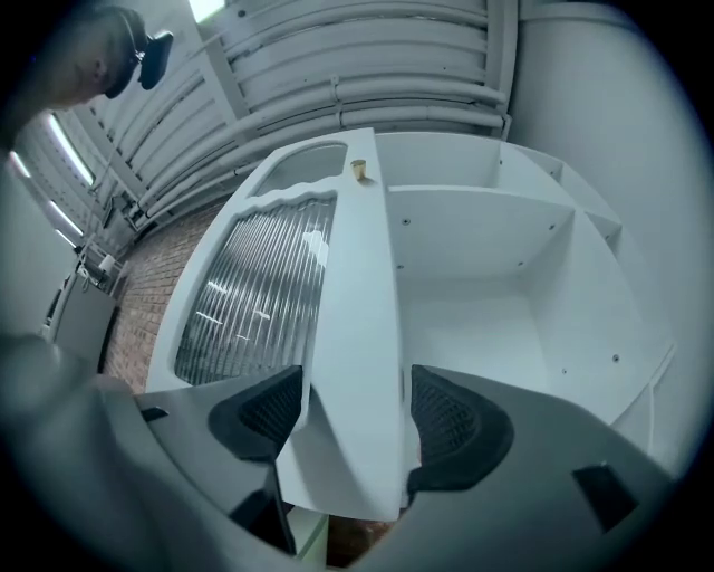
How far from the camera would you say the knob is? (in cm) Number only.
19.6

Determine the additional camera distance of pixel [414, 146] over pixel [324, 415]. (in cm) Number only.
29.6

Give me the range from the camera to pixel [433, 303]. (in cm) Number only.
36.7

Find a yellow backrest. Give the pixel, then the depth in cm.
Not in frame

